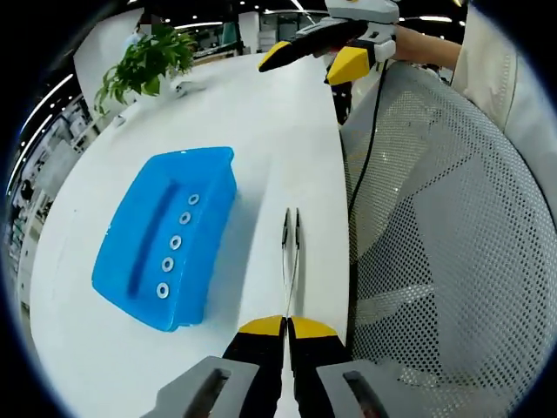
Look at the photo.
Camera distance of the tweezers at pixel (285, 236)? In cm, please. around 17.2 centimeters
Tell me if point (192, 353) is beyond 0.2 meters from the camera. no
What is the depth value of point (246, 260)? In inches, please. around 6.4 inches
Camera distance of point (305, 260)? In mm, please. around 161 millimeters
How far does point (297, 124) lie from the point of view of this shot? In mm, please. around 276 millimeters
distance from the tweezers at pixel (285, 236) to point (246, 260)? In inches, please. around 1.7 inches
